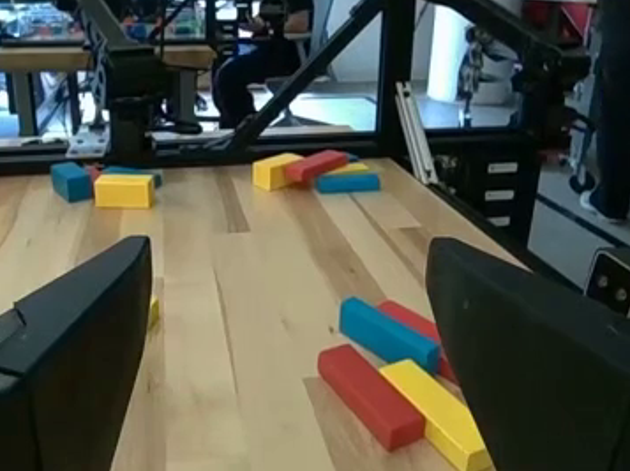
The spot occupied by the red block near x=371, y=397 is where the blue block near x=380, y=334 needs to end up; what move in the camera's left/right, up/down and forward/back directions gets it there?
left 0.018 metres, down 0.020 metres, back 0.055 metres
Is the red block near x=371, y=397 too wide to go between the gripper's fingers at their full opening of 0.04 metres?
nope
